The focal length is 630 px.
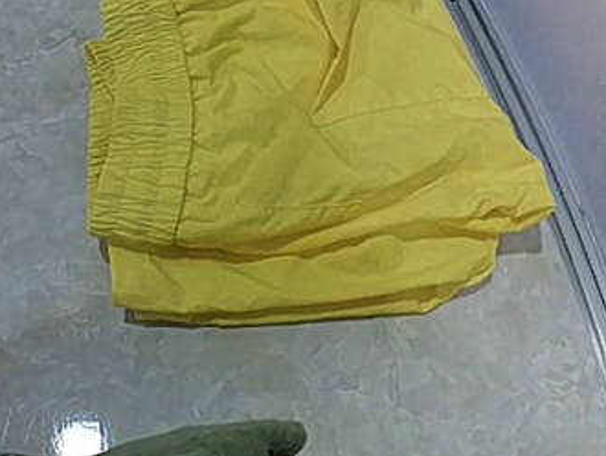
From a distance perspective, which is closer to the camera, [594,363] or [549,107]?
[594,363]

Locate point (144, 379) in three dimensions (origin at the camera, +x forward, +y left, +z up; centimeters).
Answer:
(32.5, 8.4, -8.3)

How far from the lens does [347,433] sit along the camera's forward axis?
0.329 meters

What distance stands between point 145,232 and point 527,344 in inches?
9.33

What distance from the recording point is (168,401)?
0.322 metres

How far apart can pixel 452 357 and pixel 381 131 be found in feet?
0.466

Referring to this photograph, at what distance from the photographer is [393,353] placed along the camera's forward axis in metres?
0.354

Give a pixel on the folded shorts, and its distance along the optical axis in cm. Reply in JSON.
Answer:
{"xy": [300, 125], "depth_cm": 35.6}

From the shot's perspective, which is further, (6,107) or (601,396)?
(6,107)

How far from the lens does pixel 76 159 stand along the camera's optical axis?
1.252 feet

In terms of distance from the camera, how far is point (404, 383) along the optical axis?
347 mm

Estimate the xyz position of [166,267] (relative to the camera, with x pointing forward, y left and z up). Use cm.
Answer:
(33.9, 7.5, -2.2)

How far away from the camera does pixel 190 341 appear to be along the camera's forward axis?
0.340 m

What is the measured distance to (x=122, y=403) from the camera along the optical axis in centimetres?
31.7

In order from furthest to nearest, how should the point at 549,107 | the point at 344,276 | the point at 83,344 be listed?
1. the point at 549,107
2. the point at 344,276
3. the point at 83,344

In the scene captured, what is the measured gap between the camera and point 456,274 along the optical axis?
358 mm

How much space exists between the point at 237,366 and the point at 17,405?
0.402 feet

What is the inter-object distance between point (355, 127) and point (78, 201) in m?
0.177
